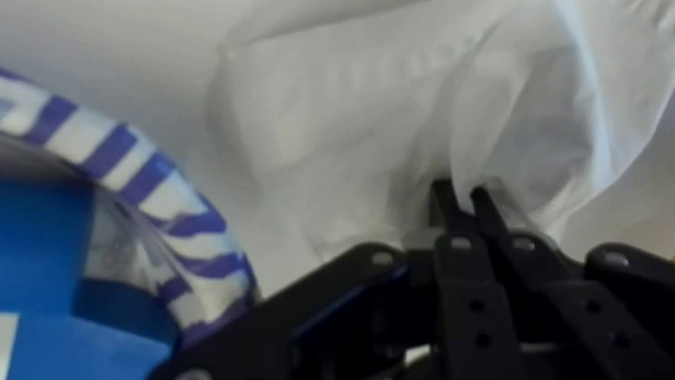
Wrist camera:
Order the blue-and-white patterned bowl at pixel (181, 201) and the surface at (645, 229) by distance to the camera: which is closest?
In the comparison between the blue-and-white patterned bowl at pixel (181, 201) and the surface at (645, 229), the closer to the camera is the blue-and-white patterned bowl at pixel (181, 201).

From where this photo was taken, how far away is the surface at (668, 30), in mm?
From where the picture was taken, the surface at (668, 30) is about 146 mm away.

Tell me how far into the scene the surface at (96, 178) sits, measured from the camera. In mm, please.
The photo places the surface at (96, 178) at a depth of 108 mm.

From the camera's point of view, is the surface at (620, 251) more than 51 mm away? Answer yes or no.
yes

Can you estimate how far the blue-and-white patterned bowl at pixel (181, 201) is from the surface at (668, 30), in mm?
Straight-line distance, the surface at (668, 30) to the blue-and-white patterned bowl at pixel (181, 201): 132 mm.

